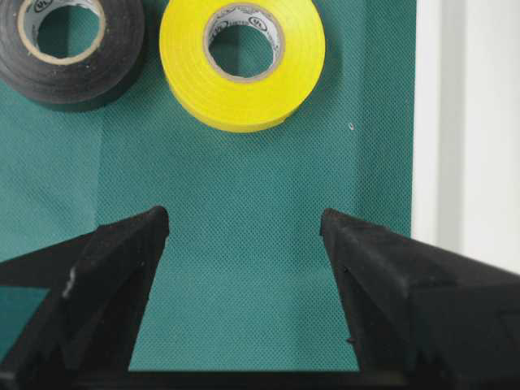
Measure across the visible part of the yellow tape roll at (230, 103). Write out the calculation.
Physical size ≈ 7.0 cm
Edge pixels: (163, 66), (322, 66)
Apparent size = 322 − 163 = 159 px
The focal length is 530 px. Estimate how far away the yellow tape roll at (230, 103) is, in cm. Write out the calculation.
Distance = focal length × physical size ÷ apparent size = 530 × 7.0 ÷ 159 = 23.3 cm
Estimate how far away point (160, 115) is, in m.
0.25
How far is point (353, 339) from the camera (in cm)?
12.9
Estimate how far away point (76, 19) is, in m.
0.24
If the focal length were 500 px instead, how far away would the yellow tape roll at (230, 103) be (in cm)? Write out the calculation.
Distance = focal length × physical size ÷ apparent size = 500 × 7.0 ÷ 159 = 22.0 cm
